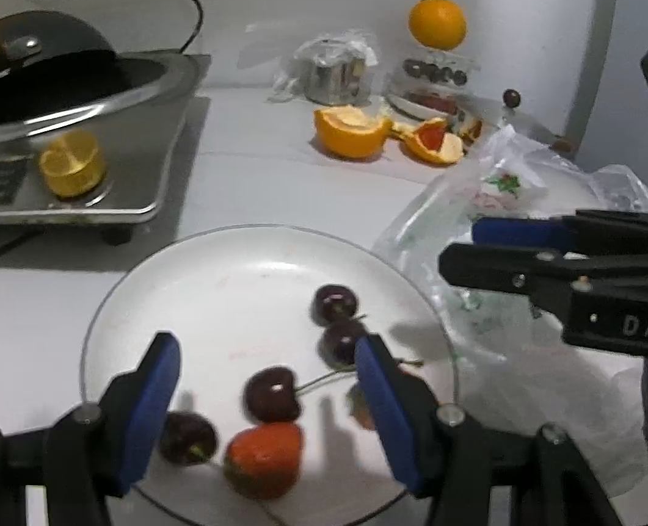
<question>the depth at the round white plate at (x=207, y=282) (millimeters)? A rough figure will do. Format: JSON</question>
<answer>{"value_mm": 221}</answer>
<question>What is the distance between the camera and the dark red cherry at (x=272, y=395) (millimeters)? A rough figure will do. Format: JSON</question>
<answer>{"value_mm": 154}</answer>
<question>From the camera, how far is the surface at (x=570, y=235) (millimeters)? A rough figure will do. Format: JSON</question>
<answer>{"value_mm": 159}</answer>
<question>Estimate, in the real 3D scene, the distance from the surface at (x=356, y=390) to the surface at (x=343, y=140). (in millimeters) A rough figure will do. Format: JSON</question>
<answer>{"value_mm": 285}</answer>
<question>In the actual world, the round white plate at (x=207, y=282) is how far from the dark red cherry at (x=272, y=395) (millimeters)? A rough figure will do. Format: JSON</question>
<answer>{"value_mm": 95}</answer>
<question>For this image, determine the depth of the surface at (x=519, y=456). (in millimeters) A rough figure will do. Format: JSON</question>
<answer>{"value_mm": 72}</answer>
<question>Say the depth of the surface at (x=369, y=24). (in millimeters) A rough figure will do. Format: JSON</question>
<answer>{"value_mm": 582}</answer>
